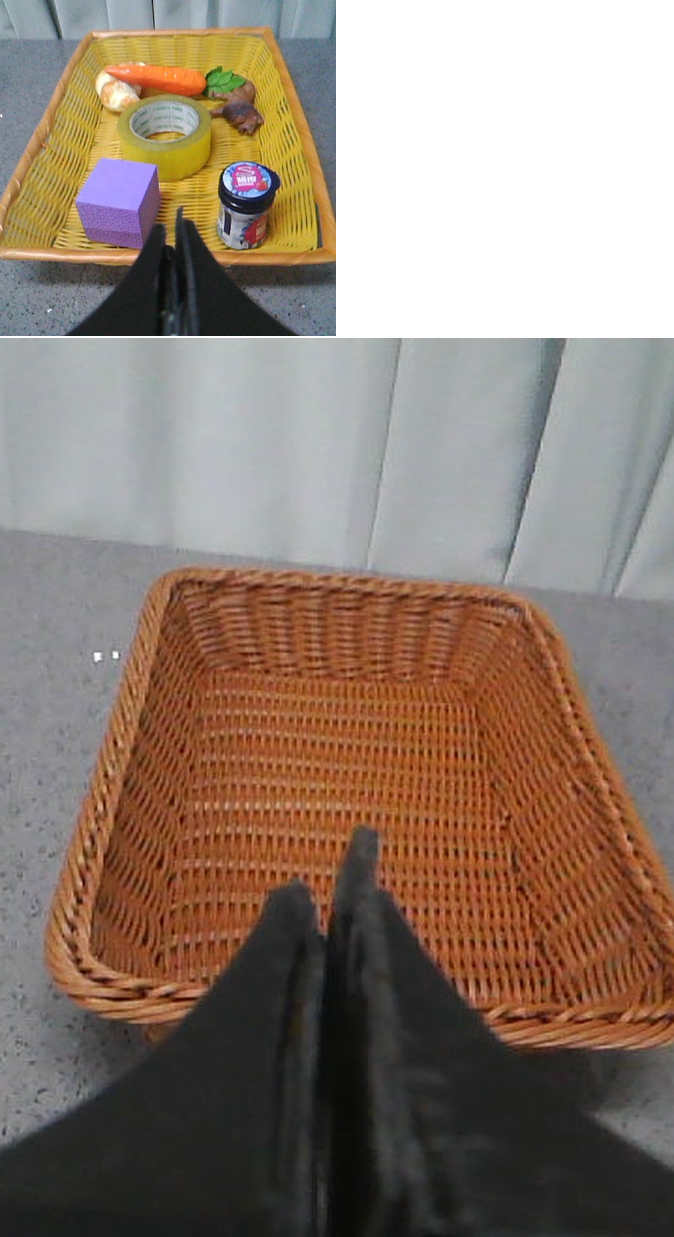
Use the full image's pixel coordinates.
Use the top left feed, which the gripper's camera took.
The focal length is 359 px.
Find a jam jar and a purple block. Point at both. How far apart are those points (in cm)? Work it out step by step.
Jam jar: at (247, 205), depth ≈ 29.1 cm
Purple block: at (118, 201), depth ≈ 31.3 cm
Gap in the image plane ≈ 10.7 cm
Depth gap = 31.3 - 29.1 = 2.2 cm
Distance = √(gap in the image plane² + depth gap²) = √(10.7² + 2.2²) = 10.9 cm
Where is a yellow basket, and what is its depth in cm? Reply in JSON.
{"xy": [38, 161], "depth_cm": 38.2}
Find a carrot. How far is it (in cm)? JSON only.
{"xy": [155, 77], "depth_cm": 48.5}
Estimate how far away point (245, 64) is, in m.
0.552
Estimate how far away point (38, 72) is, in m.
0.629
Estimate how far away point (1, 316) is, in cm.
31.7
